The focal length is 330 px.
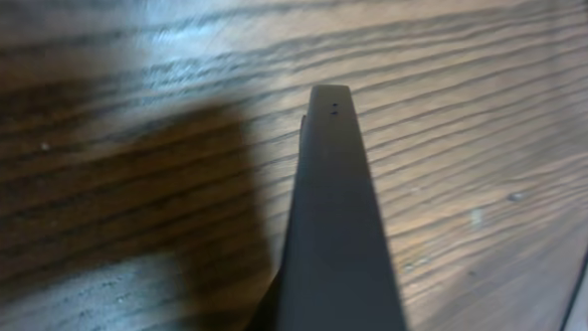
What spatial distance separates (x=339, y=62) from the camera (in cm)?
11.7

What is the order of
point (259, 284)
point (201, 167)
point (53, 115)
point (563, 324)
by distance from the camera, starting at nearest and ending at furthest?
point (53, 115) < point (201, 167) < point (259, 284) < point (563, 324)

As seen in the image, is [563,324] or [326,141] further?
[563,324]

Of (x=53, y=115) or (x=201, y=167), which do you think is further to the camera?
(x=201, y=167)

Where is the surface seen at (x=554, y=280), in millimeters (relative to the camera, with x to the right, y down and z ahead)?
(242, 107, 294)

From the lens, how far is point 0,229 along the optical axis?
79 mm

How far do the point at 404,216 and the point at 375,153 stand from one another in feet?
0.133

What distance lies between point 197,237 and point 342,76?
7.5 cm

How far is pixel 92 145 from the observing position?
84mm

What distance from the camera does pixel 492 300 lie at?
232 millimetres

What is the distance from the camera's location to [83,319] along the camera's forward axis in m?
0.093

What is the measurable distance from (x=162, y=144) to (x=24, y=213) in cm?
3.6

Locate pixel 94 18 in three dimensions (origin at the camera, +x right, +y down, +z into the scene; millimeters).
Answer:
(-48, -35, 79)

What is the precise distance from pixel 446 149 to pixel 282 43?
0.103 m

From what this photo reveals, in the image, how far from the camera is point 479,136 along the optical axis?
6.85 inches

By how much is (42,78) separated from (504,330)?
1.082 feet

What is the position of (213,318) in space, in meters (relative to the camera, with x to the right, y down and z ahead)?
(-0.028, 0.053, 0.114)

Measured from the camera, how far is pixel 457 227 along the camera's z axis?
184 mm

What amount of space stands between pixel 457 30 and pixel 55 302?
17.9 cm

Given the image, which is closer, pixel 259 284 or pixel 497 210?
pixel 259 284

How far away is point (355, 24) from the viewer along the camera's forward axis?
0.117 metres

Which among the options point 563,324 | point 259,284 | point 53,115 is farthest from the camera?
point 563,324

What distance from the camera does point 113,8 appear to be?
0.263 ft
